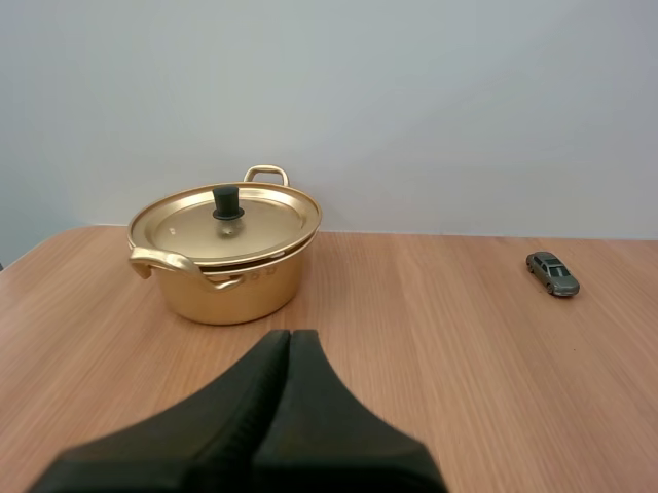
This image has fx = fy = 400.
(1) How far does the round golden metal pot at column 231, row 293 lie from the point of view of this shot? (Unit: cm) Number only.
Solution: 32
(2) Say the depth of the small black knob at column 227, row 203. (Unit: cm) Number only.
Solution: 35
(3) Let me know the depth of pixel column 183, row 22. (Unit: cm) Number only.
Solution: 39
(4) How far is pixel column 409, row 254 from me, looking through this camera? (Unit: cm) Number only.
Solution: 46
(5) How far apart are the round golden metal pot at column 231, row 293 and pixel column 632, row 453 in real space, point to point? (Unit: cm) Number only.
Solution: 29
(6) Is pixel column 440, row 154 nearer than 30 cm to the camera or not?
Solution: No
